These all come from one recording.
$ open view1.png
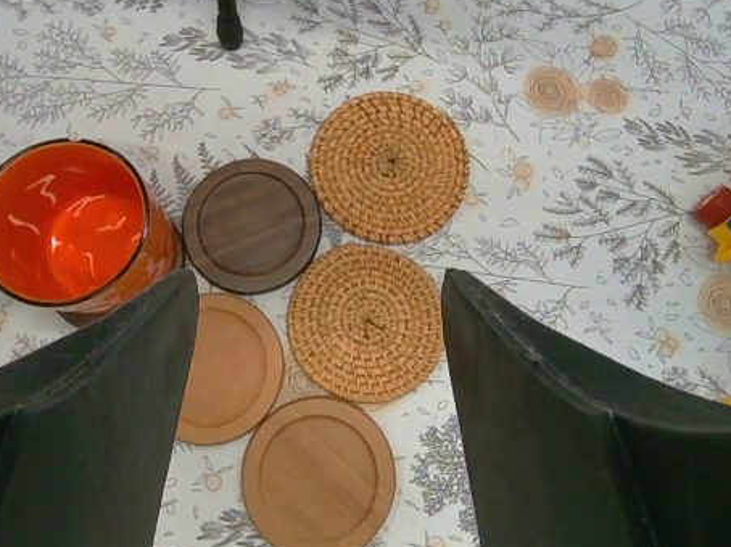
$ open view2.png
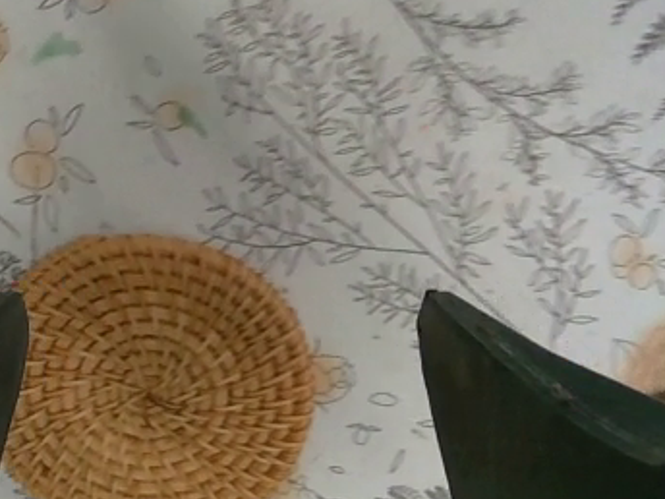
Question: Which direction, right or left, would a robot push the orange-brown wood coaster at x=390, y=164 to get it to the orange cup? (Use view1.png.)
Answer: Left

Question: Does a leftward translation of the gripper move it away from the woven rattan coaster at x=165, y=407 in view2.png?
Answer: No

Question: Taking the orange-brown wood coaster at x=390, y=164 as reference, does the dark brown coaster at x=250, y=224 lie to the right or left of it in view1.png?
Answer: Left

